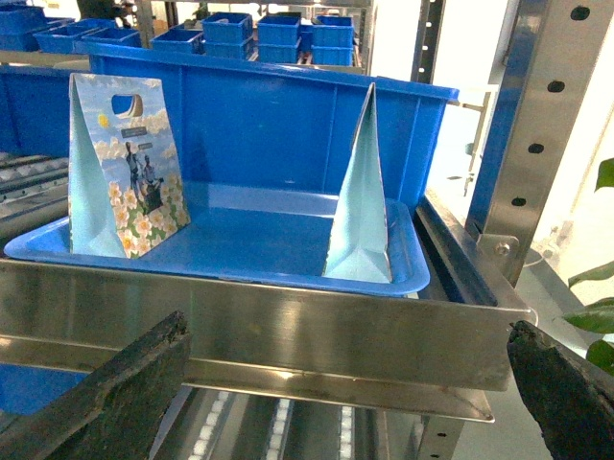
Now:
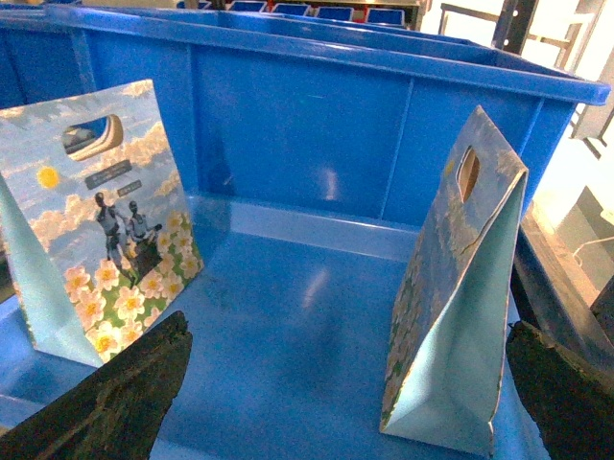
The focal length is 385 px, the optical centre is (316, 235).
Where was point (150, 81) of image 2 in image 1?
[159, 80]
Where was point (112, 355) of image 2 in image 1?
[132, 253]
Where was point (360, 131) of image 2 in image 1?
[303, 125]
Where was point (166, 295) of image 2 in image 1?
[165, 230]
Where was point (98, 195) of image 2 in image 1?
[127, 143]
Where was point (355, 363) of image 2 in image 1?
[304, 265]
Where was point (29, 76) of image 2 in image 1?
[26, 112]
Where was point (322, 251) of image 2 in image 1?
[280, 216]
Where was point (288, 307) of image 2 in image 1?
[255, 242]
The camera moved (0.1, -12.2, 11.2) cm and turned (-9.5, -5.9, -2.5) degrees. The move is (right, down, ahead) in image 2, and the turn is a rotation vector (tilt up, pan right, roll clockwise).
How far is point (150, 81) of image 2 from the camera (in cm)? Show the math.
In image 1: (159, 80)
Lens distortion: small
Without the rotation = (159, 80) rotated by (9.5, 5.9, 2.5) degrees = (201, 1)
Shift in y = 1 − 81 = -80 px
Pixels from centre = 1 − 235 = -234 px
Depth = (focal length × move down − pixels from centre × move ahead) ÷ shift = (385 × (-12.2) − (-234) × 11.2) ÷ (-80) = (-4697 − (-2620.8)) ÷ (-80) = -2076.2 ÷ (-80) = 26.0 cm
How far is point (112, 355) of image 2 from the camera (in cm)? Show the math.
In image 1: (132, 253)
Lens distortion: small
Without the rotation = (132, 253) rotated by (9.5, 5.9, 2.5) degrees = (178, 183)
Shift in y = 183 − 355 = -172 px
Pixels from centre = 183 − 235 = -52 px
Depth = (focal length × move down − pixels from centre × move ahead) ÷ shift = (385 × (-12.2) − (-52) × 11.2) ÷ (-172) = (-4697 − (-582.4)) ÷ (-172) = -4114.6 ÷ (-172) = 23.9 cm
